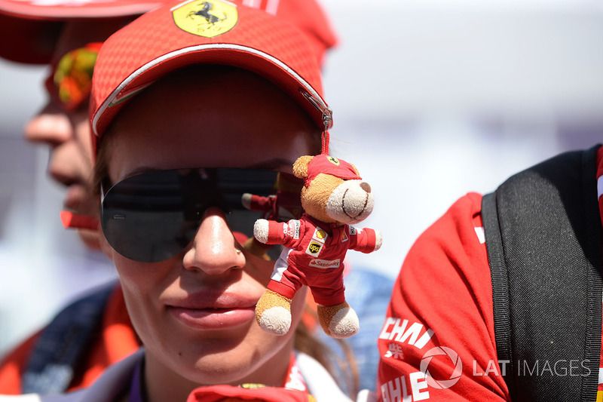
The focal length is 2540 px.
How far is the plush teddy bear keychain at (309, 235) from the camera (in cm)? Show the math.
Endpoints: (324, 153), (326, 333)
Real size ≈ 10.7 cm
Apparent size = √((326 - 324)² + (333 - 153)²) = 180 px
Depth = focal length · real size / apparent size = 2540 · 10.7 / 180 = 151.0 cm
